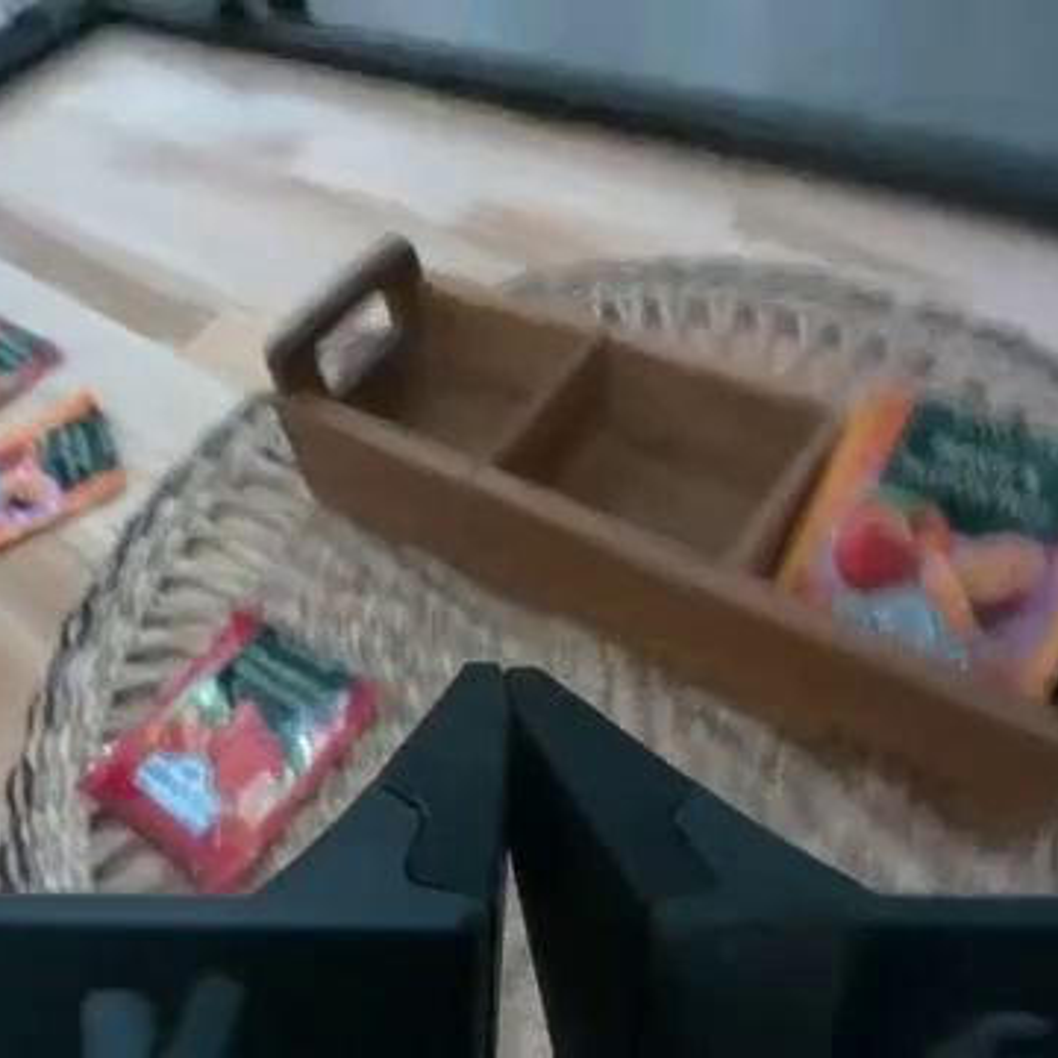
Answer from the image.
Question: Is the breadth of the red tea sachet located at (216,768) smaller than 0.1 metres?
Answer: yes

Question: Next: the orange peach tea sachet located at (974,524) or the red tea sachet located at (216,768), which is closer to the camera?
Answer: the orange peach tea sachet

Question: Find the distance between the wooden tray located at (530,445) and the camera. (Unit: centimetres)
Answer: about 28.7 centimetres

